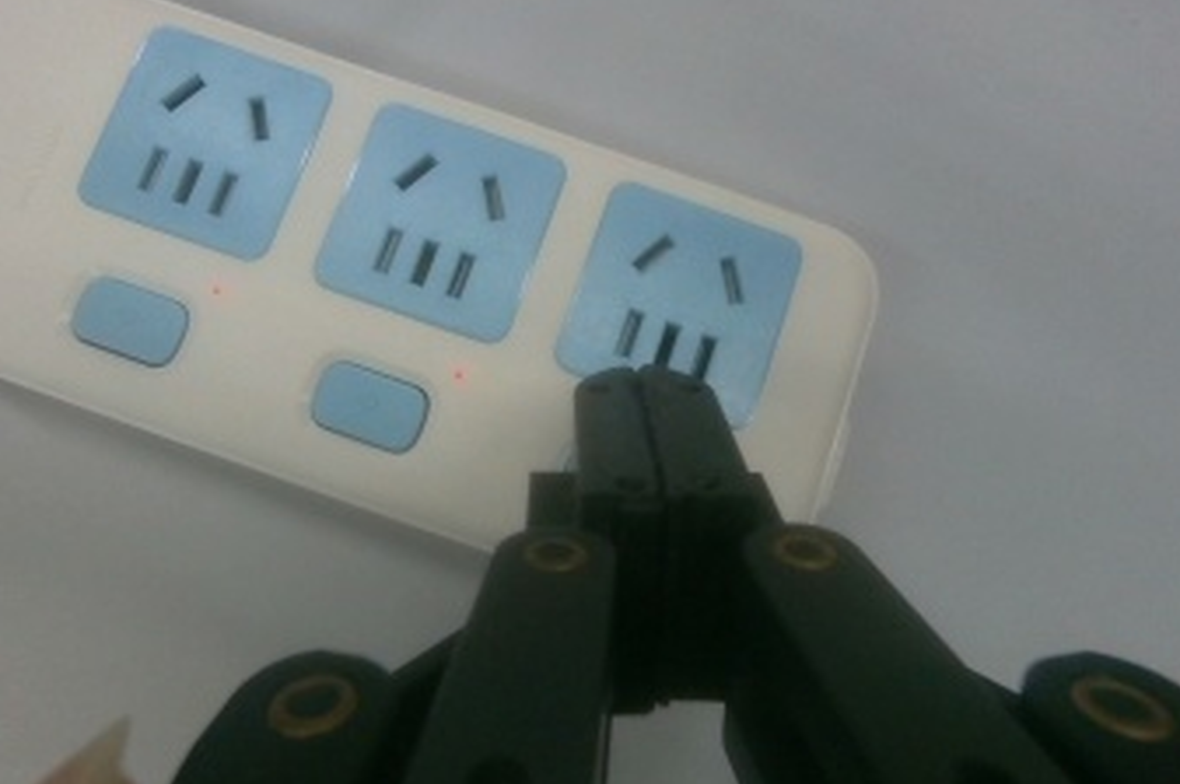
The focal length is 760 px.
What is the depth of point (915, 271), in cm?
15.8
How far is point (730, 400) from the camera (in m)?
0.124
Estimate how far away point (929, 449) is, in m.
0.154
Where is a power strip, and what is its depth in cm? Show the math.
Pixel: (197, 229)
Opposite edges: (295, 481), (428, 93)
Size in pixels = sqrt((428 - 295)**2 + (481 - 93)**2) = 410 px
Physical size ~ 6.8 cm
Depth = focal length * physical size / size in pixels = 760 * 6.8 / 410 = 12.6 cm
